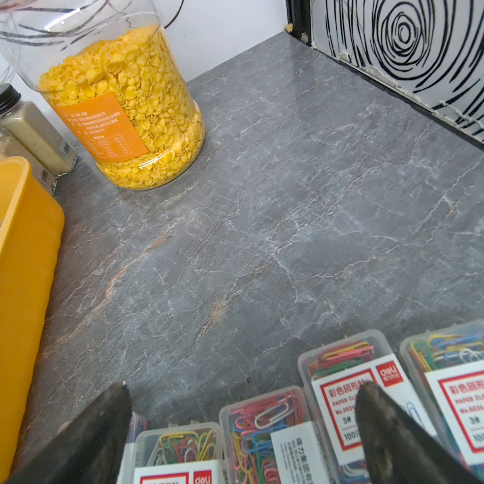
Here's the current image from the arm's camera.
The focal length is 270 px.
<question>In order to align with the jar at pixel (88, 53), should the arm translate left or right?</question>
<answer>Left, judging by the image.</answer>
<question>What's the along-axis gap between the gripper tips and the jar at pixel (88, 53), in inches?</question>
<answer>Close to 8 in.</answer>
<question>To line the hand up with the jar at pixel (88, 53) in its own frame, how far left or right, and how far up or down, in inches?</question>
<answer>Shift 5 in left and 5 in up.</answer>
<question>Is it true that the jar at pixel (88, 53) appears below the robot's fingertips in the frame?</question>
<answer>No.</answer>
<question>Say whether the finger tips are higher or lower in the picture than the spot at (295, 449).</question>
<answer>The finger tips are higher in the picture.</answer>
